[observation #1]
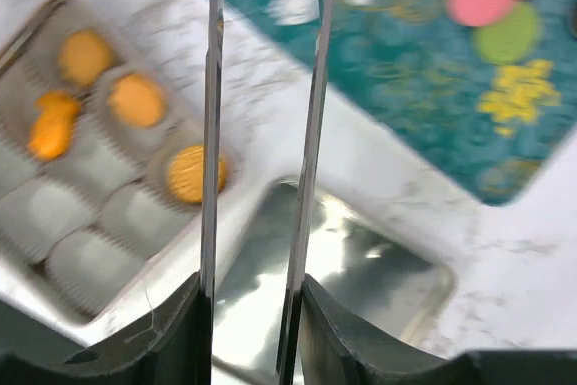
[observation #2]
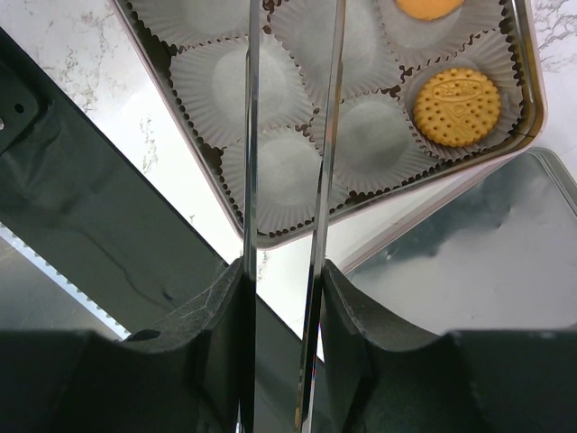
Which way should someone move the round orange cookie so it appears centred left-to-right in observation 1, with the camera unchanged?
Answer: Right.
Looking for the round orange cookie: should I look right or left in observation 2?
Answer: Right.
